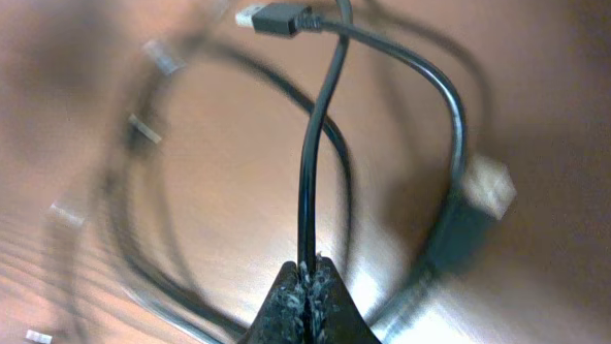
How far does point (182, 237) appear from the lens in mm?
184

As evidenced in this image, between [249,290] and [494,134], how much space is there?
0.129 meters

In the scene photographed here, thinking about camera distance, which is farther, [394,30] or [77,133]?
[77,133]

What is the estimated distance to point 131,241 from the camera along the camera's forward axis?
19.9cm

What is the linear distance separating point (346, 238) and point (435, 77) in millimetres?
77

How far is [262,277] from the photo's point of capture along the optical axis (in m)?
0.161

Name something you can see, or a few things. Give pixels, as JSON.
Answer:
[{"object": "black cable", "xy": [313, 166]}]

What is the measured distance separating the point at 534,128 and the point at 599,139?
1.9 cm

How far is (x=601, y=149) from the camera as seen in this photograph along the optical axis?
115 millimetres

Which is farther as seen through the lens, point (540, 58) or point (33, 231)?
point (33, 231)

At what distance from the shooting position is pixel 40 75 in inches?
10.19

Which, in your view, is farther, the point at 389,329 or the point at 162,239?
the point at 162,239

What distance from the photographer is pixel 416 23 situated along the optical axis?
145mm

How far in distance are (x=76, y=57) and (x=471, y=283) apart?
28.7 centimetres

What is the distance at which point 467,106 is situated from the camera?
134 mm

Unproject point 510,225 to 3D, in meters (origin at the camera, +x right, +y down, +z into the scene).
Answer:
(0.075, 0.020, 0.123)

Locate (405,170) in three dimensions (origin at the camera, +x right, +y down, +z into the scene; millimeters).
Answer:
(41, 0, 140)

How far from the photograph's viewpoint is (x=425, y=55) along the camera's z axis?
0.142 meters
